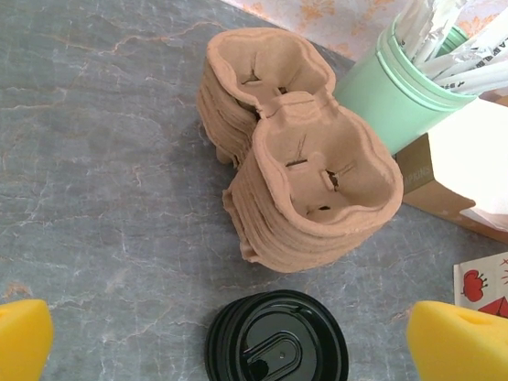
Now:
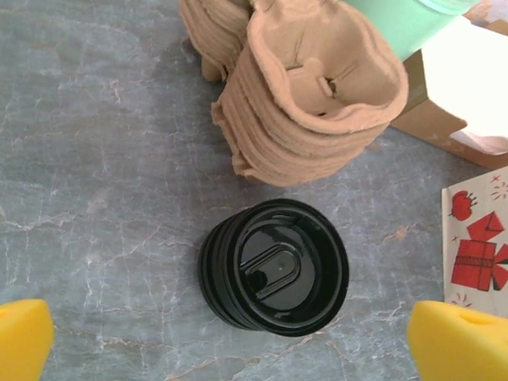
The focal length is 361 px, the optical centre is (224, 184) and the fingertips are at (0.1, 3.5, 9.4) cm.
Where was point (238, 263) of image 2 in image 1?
[240, 352]
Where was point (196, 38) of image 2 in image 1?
[210, 131]
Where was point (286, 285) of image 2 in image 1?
[287, 374]
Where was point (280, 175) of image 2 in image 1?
[284, 264]
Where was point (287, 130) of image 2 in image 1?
[287, 230]
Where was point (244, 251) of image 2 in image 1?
[247, 338]
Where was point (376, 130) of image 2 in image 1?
[372, 229]
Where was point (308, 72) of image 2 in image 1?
[311, 166]
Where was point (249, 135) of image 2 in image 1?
[254, 227]
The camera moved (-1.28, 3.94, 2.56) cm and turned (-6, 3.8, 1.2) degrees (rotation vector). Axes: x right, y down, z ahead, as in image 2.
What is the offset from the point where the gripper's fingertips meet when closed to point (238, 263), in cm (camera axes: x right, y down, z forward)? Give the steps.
Match in image 1: (240, 352)
Lens distortion: small
With the camera's turn undone = (240, 352) rotated by (6, -3.8, -1.2) degrees = (219, 308)
Parallax in y = 308 − 263 = 45 px
Pixels from centre = 308 − 184 = 124 px
Depth = (focal length × move down − pixels from centre × move ahead) / parallax = (361 × 3.94 − 124 × 2.56) / 45 = (1422.34 − 317.44) / 45 = 1104.9 / 45 = 24.6 cm
Right of the camera = (x − centre x) × depth / focal length = (238 − 224) × 24.6 / 361 = 1.0 cm
Down from the camera = (y − centre y) × depth / focal length = (263 − 184) × 24.6 / 361 = 5.4 cm
Offset = (right, down, depth) − fingertips = (1.0, 5.4, 24.6) − (0.1, 3.5, 9.4) = (0.9, 1.9, 15.2) cm
Between the fingers? no
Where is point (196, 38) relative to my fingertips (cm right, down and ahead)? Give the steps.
Match in image 1: (210, 131)
Lens distortion: small
With the camera's turn undone = (210, 131) rotated by (6, -3.8, -1.2) degrees = (184, 92)
Parallax in y = 92 − 38 = 54 px
Pixels from centre = 92 − 184 = -92 px
Depth = (focal length × move down − pixels from centre × move ahead) / parallax = (361 × 3.94 − (-92) × 2.56) / 54 = (1422.34 − (-235.52)) / 54 = 1657.86 / 54 = 30.7 cm
Right of the camera = (x − centre x) × depth / focal length = (196 − 224) × 30.7 / 361 = -2.4 cm
Down from the camera = (y − centre y) × depth / focal length = (38 − 184) × 30.7 / 361 = -12.4 cm
Offset = (right, down, depth) − fingertips = (-2.4, -12.4, 30.7) − (0.1, 3.5, 9.4) = (-2.5, -15.9, 21.3) cm
Between the fingers? no
